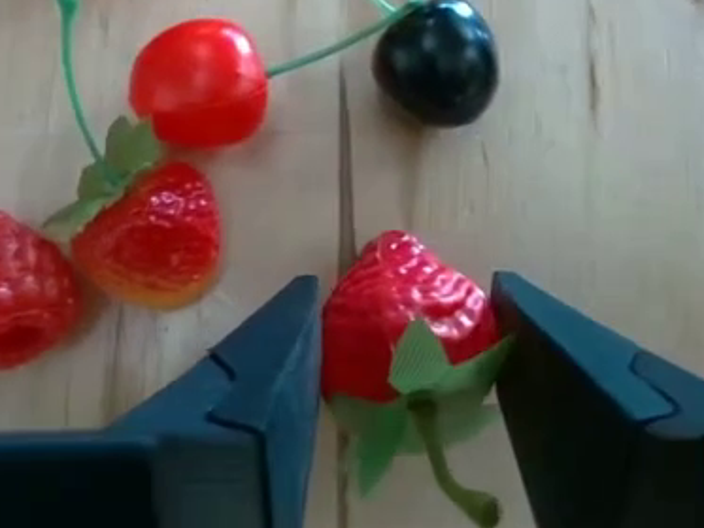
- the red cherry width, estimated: 2.4 centimeters
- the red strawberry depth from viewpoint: 9.8 centimeters
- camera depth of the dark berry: 11.3 centimeters
